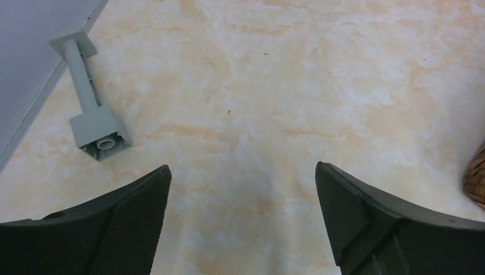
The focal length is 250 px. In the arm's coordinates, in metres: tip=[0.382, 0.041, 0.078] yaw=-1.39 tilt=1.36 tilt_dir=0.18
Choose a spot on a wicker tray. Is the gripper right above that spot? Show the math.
Wicker tray: at (473, 180)
Where the gripper would land: (245, 196)
Error right in the picture ≈ 0.185 m
Error up in the picture ≈ 0.010 m
Picture right, in the arm's axes = (cos(yaw), sin(yaw)) = (cos(-1.39), sin(-1.39)) = (0.180, -0.984)
Picture up, in the arm's axes = (-sin(yaw), cos(yaw)) = (0.984, 0.180)
Move = error right * picture right + error up * picture up = 0.185 * (0.180, -0.984) + 0.010 * (0.984, 0.180) = (0.043, -0.180) m
Target = tip + move = (0.382, 0.041) + (0.043, -0.180) = (0.425, -0.139) m
Length of the move = sqrt(0.043^2 + (-0.180)^2) = 0.185 m
Lined up (within 0.02 m)? 0.185 >= 0.02, so no
